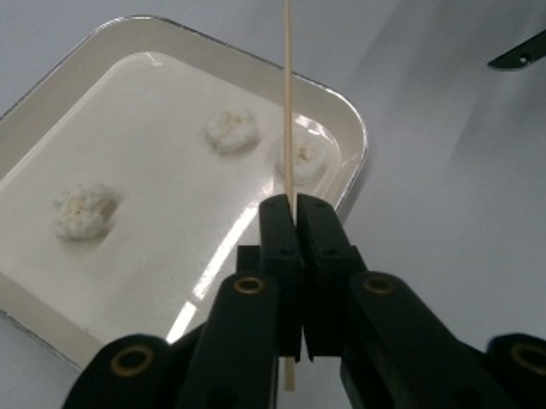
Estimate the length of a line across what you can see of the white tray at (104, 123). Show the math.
True size: about 15.1 cm
Edge pixels: (19, 323), (216, 40)
Size in pixels = sqrt((216 - 19)^2 + (323 - 40)^2) = 345 px
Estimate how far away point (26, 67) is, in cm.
20.4
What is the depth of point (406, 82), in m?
0.197
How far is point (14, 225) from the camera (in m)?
0.163
